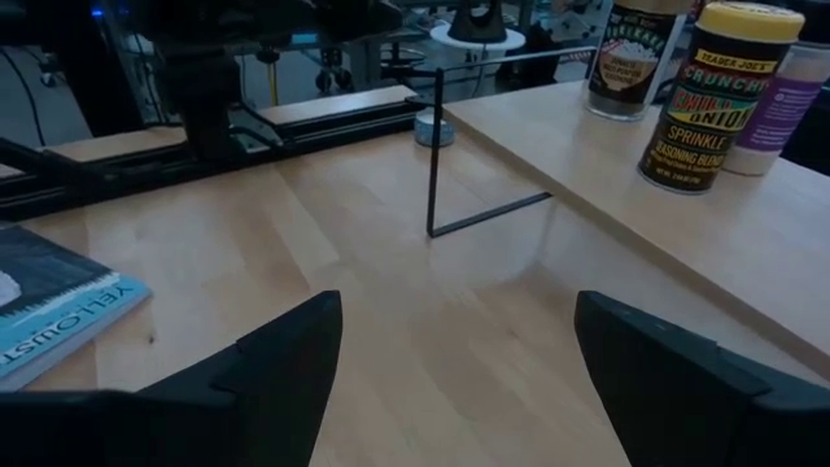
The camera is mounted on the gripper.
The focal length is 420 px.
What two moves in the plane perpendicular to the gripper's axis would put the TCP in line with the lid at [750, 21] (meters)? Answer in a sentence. The in-plane displacement from the gripper axis to the lid at [750, 21] amounts to 0.165 metres right and 0.084 metres up.
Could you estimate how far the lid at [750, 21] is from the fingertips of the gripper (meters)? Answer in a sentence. The lid at [750, 21] lies roughly 0.238 metres from the fingertips.
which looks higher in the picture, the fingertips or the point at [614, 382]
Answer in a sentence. In the picture, the fingertips appear higher than the point at [614, 382].
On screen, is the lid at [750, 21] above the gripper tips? Yes.
